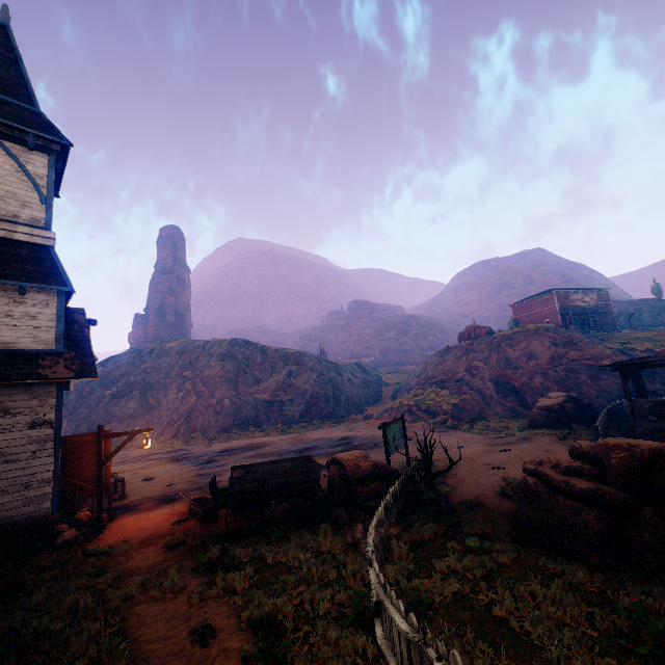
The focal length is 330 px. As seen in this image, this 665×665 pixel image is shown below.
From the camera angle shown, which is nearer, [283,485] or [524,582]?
[524,582]

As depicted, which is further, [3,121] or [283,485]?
[3,121]

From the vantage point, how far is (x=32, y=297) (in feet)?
34.8

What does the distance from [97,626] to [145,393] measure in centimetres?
4477

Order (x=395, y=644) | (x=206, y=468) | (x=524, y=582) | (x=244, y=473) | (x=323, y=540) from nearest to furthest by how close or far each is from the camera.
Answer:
(x=395, y=644) → (x=524, y=582) → (x=323, y=540) → (x=244, y=473) → (x=206, y=468)

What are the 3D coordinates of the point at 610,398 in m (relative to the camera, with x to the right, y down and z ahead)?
(22.30, 5.29, 26.67)

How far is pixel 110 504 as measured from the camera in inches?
468

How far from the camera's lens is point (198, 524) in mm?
10625

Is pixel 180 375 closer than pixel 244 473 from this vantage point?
No

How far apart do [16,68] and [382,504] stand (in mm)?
19792

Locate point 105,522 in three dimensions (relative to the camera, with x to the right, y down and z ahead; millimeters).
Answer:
(-7516, 6278, 11008)

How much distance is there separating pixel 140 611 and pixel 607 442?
405 inches

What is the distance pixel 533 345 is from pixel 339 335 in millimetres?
49023

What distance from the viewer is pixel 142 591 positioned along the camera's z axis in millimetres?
7020

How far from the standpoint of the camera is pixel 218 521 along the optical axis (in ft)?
35.3

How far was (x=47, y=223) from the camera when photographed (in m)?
11.5

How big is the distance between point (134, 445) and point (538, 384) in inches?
1537

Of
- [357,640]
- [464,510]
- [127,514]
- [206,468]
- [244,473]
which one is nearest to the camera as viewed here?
[357,640]

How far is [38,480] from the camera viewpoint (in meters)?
9.88

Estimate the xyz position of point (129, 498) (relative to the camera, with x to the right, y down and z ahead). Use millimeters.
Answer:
(-8921, 7278, 14602)

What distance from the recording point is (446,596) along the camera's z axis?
19.4 feet

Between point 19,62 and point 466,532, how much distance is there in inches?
867

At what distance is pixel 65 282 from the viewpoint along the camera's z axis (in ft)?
36.6
